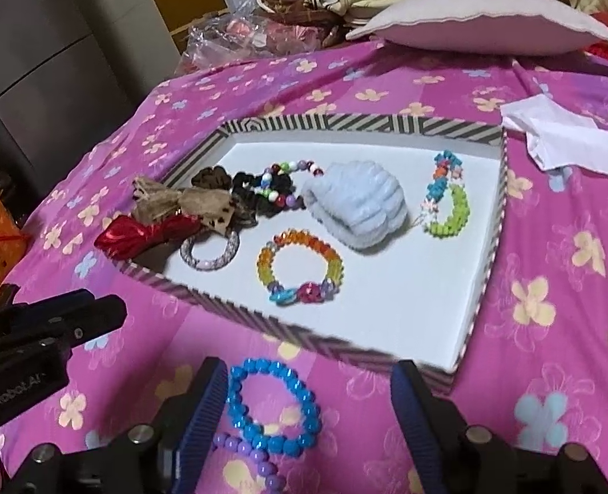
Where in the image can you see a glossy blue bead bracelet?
[273, 410]

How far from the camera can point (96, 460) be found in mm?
61

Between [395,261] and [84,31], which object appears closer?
[395,261]

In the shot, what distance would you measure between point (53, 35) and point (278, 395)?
1.52m

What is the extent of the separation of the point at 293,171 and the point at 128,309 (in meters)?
0.21

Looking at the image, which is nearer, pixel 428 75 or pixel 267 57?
pixel 428 75

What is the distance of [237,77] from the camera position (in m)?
0.71

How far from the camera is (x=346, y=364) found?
197mm

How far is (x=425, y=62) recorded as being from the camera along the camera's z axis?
480mm

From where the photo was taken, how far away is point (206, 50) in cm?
80.5

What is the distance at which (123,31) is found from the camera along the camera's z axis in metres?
1.32

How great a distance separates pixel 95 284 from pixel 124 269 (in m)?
0.07

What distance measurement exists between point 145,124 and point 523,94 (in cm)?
69.1

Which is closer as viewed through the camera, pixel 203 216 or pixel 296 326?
pixel 296 326

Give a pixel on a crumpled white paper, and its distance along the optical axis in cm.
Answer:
[567,139], 25.0 cm

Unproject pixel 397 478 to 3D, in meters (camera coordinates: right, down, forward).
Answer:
(0.047, 0.115, 0.143)

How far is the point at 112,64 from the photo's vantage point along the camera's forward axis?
1.46 m

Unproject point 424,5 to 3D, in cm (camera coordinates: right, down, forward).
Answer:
(17.3, -35.7, 39.9)

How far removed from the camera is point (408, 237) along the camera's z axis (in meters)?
0.25
